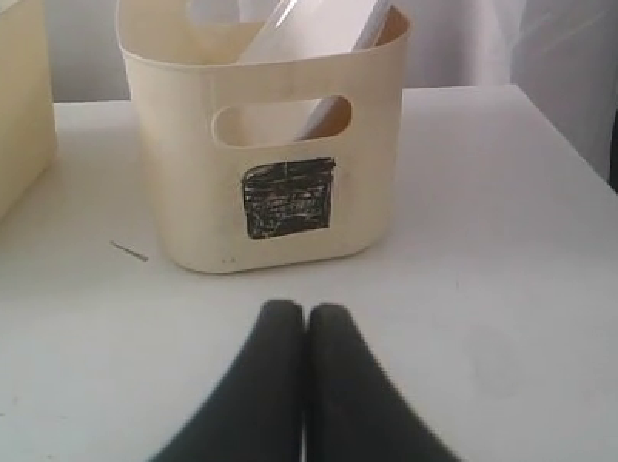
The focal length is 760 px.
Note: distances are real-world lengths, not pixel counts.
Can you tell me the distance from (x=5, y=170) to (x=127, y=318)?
152mm

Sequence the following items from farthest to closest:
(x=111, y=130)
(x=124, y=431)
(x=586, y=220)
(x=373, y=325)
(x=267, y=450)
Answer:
(x=111, y=130) > (x=586, y=220) > (x=373, y=325) > (x=124, y=431) > (x=267, y=450)

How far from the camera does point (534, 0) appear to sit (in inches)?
28.86

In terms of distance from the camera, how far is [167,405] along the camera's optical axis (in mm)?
382

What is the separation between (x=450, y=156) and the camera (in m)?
0.596

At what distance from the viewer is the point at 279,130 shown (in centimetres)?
43.5

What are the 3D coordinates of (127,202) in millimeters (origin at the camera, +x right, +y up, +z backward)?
(-132, 21, -552)

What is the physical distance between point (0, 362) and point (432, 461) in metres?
0.382

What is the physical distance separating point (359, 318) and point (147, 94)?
0.560 feet

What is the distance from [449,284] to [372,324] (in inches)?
2.34

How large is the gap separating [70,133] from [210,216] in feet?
0.900

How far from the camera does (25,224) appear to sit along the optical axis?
53.3cm

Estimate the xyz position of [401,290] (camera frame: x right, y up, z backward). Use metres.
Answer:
(0.054, -0.034, -0.453)

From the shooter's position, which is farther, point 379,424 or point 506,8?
point 506,8

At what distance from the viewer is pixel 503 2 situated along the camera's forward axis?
73.6 centimetres

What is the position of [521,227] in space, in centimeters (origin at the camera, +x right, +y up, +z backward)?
(14.0, 0.3, -50.5)

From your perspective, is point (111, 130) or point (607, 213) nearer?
point (607, 213)

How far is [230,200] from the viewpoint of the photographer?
0.439 m

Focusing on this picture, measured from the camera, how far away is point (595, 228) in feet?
1.638

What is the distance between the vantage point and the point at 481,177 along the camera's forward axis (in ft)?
1.848

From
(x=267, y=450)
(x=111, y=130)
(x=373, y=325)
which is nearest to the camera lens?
(x=267, y=450)

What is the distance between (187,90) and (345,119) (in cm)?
9.5

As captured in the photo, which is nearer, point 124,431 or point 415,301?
point 124,431
